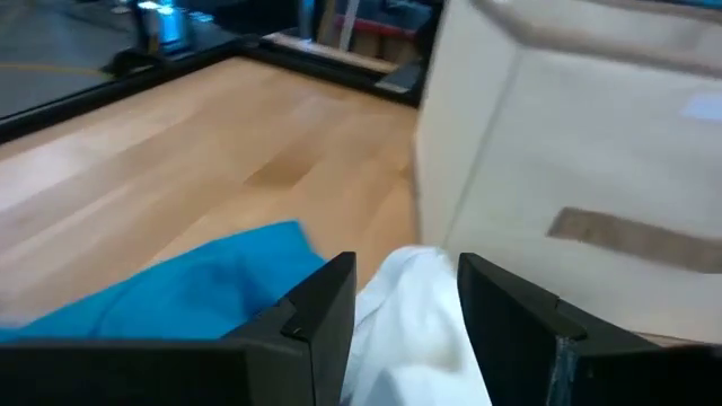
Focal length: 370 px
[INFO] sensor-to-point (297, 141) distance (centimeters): 47.4
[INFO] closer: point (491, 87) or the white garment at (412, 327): white garment at (412, 327)
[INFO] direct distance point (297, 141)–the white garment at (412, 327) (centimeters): 34.6
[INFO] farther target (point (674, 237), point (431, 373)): point (674, 237)
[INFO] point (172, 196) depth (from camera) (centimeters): 35.7
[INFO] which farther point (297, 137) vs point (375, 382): point (297, 137)
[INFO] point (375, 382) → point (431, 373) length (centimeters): 2.7
